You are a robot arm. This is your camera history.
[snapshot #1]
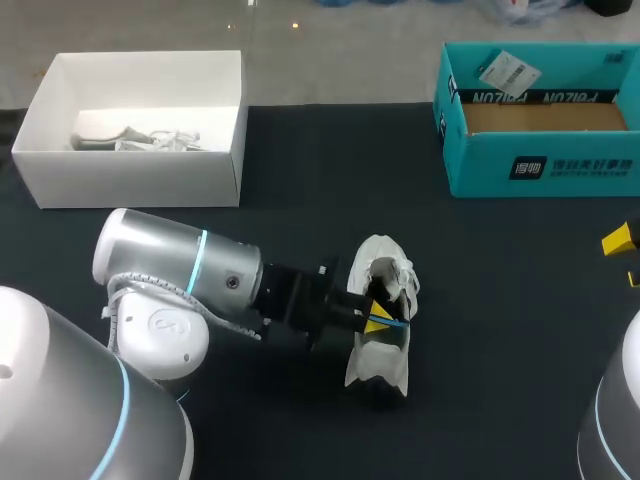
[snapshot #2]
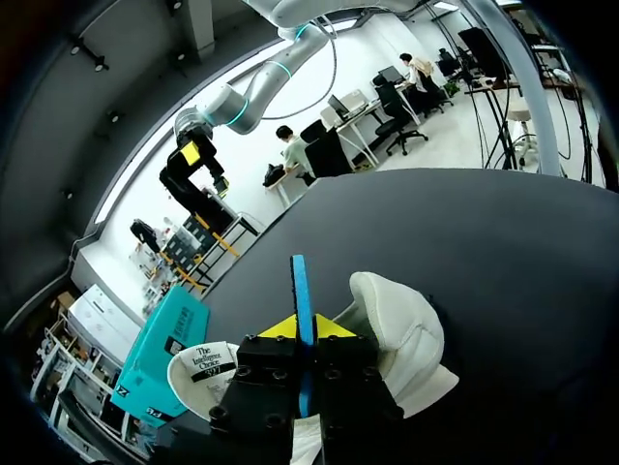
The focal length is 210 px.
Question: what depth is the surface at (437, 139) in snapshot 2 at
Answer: 2.06 m.

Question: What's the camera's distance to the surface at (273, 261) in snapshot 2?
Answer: 0.57 m.

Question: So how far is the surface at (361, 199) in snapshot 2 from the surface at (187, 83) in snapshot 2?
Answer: 3.29 m.

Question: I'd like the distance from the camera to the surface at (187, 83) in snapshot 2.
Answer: 1.99 m.

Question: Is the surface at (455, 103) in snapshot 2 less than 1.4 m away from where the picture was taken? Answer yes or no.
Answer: No.

